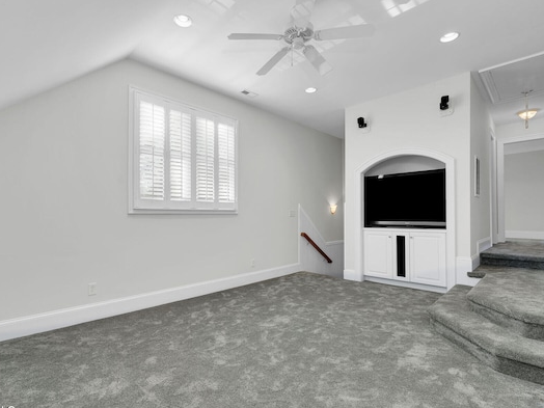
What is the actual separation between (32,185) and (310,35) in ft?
10.3

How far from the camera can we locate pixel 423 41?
3.45 m

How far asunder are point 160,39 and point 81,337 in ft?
10.5

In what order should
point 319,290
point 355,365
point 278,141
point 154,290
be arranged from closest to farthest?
point 355,365 → point 154,290 → point 319,290 → point 278,141

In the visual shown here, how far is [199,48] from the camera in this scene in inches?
135

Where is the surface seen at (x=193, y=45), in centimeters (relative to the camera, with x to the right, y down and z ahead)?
(-91, -182, 337)

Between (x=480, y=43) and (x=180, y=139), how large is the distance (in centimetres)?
378

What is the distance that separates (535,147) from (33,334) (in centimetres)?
1073

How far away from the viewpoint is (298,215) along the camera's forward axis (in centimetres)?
609

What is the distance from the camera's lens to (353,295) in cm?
428

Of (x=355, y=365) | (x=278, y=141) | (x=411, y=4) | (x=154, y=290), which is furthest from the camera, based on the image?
(x=278, y=141)

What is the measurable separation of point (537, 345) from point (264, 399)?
6.85 feet

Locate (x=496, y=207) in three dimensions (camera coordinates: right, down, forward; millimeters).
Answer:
(4614, 71, 6392)

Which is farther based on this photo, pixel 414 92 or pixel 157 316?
pixel 414 92

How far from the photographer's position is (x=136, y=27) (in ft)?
9.39

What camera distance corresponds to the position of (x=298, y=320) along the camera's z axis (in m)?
3.25

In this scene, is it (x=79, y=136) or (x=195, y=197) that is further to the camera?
(x=195, y=197)

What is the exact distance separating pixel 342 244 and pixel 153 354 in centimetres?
575

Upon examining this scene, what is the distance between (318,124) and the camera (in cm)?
640

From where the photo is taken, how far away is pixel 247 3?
2.73 meters

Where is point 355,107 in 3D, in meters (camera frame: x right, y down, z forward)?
(1.46, -1.71, 5.36)

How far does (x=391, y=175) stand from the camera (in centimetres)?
529

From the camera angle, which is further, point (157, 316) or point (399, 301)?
point (399, 301)
